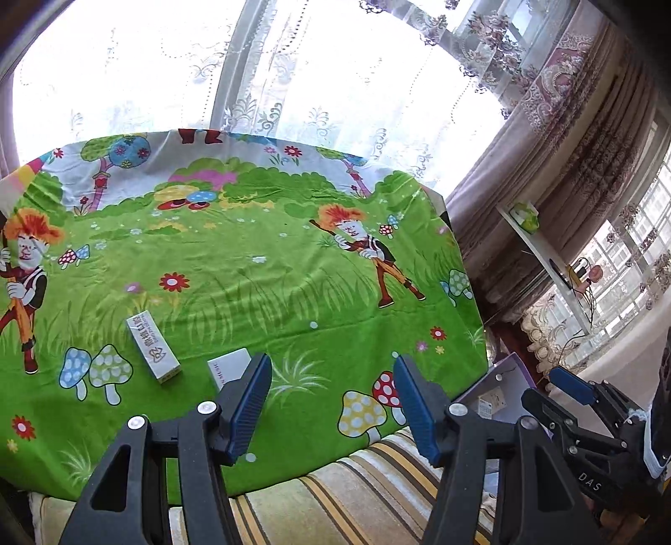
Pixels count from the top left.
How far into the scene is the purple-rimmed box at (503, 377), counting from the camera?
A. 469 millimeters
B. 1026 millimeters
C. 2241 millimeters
A
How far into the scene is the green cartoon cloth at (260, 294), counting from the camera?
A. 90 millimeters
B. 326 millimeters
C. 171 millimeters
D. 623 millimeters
B
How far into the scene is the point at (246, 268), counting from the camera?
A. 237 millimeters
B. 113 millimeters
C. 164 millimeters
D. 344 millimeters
D
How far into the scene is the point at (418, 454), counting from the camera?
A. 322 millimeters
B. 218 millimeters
B
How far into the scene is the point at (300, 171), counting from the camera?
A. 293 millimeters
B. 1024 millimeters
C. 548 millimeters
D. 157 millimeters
C
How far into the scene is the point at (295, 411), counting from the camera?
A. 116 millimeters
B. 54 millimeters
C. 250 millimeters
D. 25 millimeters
C
